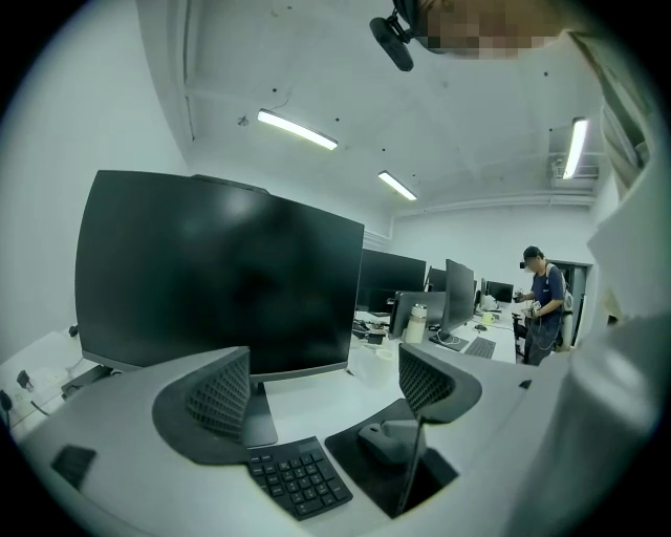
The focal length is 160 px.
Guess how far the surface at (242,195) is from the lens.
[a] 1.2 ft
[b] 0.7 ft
[b]
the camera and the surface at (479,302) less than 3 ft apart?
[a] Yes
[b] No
[b]
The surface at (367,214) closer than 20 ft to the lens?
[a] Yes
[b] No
[a]
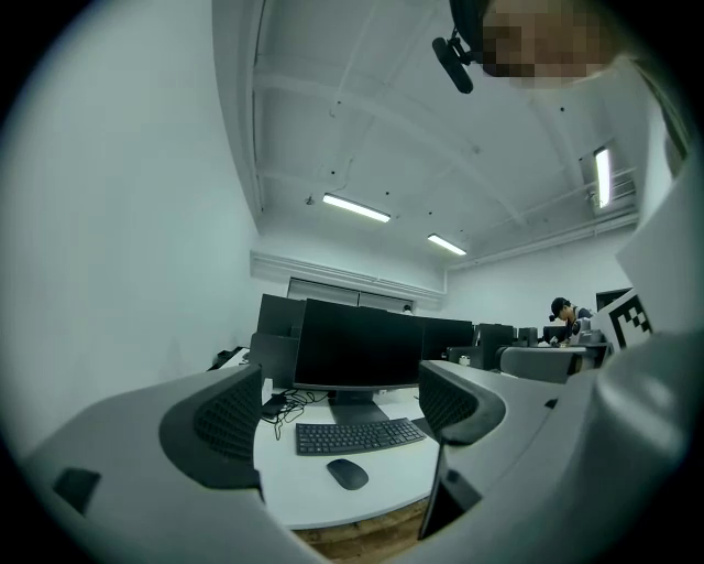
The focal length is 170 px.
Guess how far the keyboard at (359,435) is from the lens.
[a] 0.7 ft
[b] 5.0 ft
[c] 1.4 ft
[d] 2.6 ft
[c]
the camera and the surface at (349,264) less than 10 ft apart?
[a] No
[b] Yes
[a]
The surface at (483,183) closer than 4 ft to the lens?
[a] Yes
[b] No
[b]
